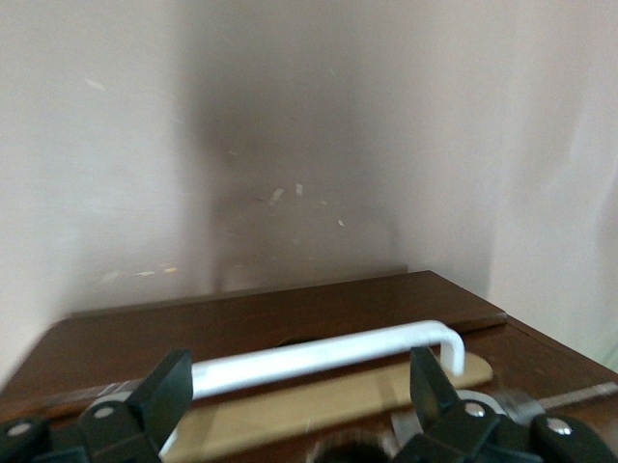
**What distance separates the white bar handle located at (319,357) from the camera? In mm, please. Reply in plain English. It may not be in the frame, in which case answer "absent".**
The distance from the camera to the white bar handle located at (319,357) comes out to 197 mm.

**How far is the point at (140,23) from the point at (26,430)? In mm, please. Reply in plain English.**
Measured point to point, the point at (140,23) and the point at (26,430) are 257 mm apart.

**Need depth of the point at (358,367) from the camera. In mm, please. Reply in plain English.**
The camera is separated from the point at (358,367) by 231 mm.

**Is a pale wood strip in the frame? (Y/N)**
Y

